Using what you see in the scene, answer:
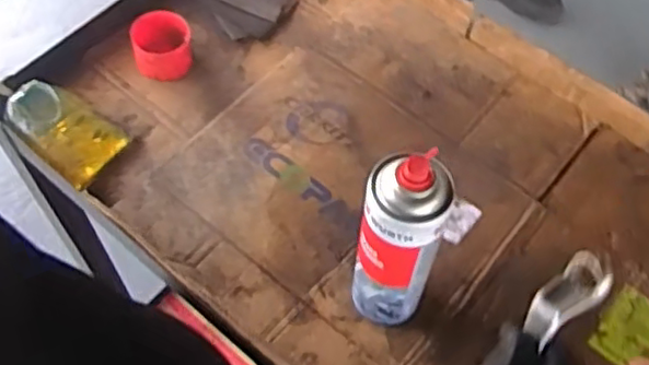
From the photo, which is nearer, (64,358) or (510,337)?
(510,337)

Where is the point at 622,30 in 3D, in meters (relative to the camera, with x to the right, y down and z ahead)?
(0.817, -0.419, 1.943)

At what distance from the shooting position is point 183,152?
2.522 feet

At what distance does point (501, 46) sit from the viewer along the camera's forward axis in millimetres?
819

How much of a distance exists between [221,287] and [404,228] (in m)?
0.253

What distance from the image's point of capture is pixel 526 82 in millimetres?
811

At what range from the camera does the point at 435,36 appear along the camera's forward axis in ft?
2.778

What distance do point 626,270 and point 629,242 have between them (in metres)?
0.034

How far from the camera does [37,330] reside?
502 mm

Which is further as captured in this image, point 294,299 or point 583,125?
point 583,125

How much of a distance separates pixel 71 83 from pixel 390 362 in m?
0.489

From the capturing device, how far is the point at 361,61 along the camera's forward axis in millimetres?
833

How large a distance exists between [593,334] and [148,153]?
49.6 centimetres

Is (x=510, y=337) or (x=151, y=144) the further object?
(x=151, y=144)

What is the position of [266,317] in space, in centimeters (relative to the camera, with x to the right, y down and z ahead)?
(-5.6, 13.1, 68.0)

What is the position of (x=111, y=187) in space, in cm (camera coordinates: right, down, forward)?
(-23.0, 0.5, 75.2)

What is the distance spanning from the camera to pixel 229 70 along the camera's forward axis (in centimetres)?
83.4

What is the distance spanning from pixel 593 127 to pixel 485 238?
188 mm

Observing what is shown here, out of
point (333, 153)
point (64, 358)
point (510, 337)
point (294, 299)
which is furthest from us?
point (333, 153)

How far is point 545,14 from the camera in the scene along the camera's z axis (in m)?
1.926

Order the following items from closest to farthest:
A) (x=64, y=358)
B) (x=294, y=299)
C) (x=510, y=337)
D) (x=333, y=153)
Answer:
(x=510, y=337) → (x=64, y=358) → (x=294, y=299) → (x=333, y=153)

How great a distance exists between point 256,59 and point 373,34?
145 mm

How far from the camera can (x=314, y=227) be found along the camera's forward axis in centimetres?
72.7
